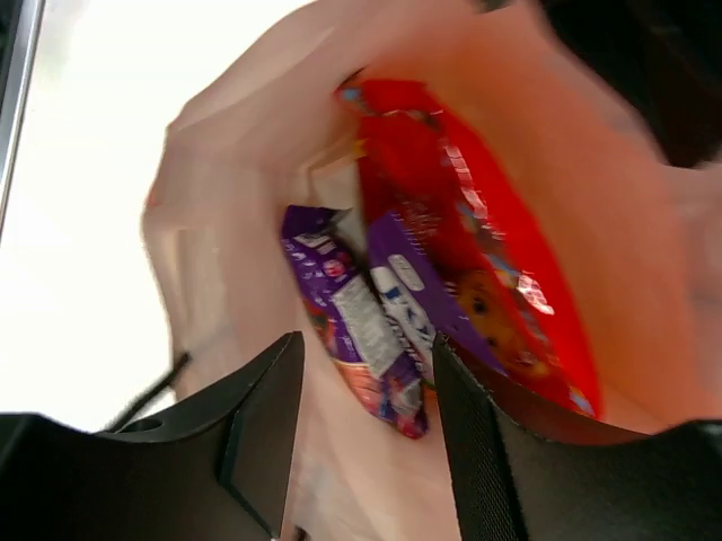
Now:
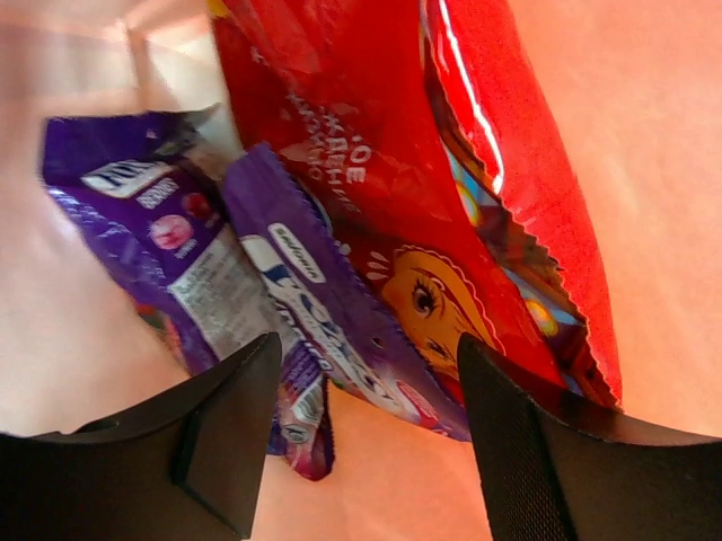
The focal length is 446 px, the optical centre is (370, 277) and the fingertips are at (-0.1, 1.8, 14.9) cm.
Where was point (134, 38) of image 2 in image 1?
[311, 170]
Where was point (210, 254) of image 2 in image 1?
[353, 283]
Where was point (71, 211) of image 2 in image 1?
[290, 252]
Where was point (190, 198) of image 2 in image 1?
[341, 254]
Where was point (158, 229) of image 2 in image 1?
[327, 265]
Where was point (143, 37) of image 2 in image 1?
[316, 170]
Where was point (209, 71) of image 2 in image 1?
[348, 189]
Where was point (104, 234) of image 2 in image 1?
[303, 266]
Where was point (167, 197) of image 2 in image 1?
[331, 250]
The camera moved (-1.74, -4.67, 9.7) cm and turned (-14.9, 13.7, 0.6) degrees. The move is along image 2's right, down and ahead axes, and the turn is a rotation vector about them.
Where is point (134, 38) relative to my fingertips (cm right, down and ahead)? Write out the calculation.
Same point in image 1: (311, 170)
Lens distortion: too large to triangulate
Depth by eye ≈ 22.3 cm
Right of the camera ≈ -12.0 cm
Down from the camera ≈ -12.2 cm
Offset = (right, down, depth) − fingertips = (-12.0, -12.2, 22.3) − (-0.1, 1.8, 14.9) = (-11.9, -14.0, 7.4) cm
Is that point where the fingertips would close? no
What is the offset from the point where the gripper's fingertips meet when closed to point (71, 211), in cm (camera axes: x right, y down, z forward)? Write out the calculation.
Same point in image 1: (290, 252)
Lens distortion: small
Without the rotation = (290, 252) rotated by (14.9, -13.7, -0.6) degrees = (163, 125)
Parallax in x = 163 − 71 = 92 px
Pixels from centre = 163 − 370 = -207 px
Depth = (focal length × move right − pixels from centre × move ahead) ÷ parallax = (446 × (-1.74) − (-207) × 9.7) ÷ 92 = (-776.04 − (-2007.9)) ÷ 92 = 1231.86 ÷ 92 = 13.4 cm
Right of the camera = (x − centre x) × depth ÷ focal length = (71 − 370) × 13.4 ÷ 446 = -9.0 cm
Down from the camera = (y − centre y) × depth ÷ focal length = (211 − 277) × 13.4 ÷ 446 = -2.0 cm
Offset = (right, down, depth) − fingertips = (-9.0, -2.0, 13.4) − (-0.1, 1.8, 14.9) = (-8.9, -3.8, -1.5) cm
Is that point where the fingertips would close? no
